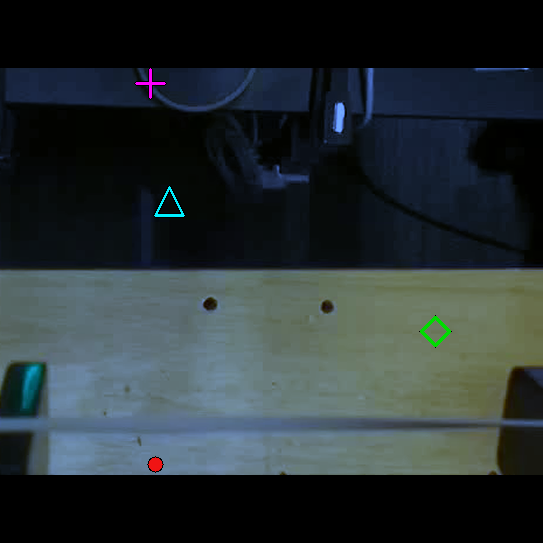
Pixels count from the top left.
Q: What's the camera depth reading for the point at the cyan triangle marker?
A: 1435 millimeters.
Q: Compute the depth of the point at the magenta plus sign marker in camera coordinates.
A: 582 millimeters.
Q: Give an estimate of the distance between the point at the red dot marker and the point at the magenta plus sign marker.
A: 261 millimeters.
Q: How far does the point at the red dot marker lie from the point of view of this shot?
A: 579 millimeters.
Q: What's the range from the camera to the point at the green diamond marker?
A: 621 millimeters.
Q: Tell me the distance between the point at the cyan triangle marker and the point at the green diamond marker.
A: 877 millimeters.
